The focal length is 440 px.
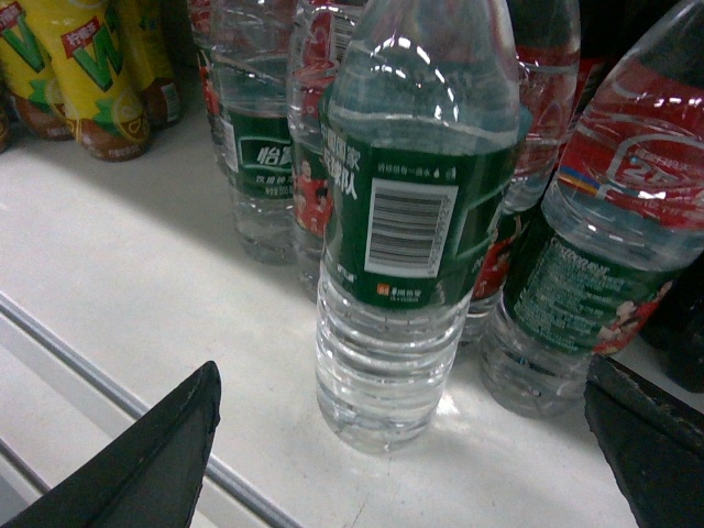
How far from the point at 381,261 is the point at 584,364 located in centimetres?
13.0

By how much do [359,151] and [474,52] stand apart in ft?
0.13

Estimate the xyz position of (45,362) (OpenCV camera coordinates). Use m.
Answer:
(-0.189, 0.053, 0.261)

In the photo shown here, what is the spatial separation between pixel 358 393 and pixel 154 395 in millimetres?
129

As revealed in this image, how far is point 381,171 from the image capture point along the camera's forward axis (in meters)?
0.11

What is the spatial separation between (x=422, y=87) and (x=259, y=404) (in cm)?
19.1

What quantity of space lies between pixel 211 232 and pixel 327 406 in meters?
0.20

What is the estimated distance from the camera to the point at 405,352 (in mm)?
162

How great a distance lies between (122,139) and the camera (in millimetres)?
397

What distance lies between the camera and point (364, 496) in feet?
0.69

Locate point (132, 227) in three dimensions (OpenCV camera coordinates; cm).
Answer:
(-18.1, -3.8, 34.8)

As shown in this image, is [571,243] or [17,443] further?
[17,443]

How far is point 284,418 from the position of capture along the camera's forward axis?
23.6 cm

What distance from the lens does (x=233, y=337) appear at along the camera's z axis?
275 mm

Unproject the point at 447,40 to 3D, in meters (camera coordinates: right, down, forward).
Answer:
(0.022, -0.059, 0.109)

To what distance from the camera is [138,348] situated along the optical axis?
266 mm

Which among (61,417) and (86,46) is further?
(86,46)

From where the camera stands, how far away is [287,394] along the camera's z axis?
0.25 metres

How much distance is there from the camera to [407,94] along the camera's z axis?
0.11m

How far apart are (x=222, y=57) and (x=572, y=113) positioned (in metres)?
0.18

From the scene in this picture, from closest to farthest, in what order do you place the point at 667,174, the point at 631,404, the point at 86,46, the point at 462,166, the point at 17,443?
the point at 631,404 → the point at 462,166 → the point at 667,174 → the point at 17,443 → the point at 86,46

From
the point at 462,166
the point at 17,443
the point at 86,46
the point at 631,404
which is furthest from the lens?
the point at 86,46

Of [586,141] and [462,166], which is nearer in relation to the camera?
[462,166]
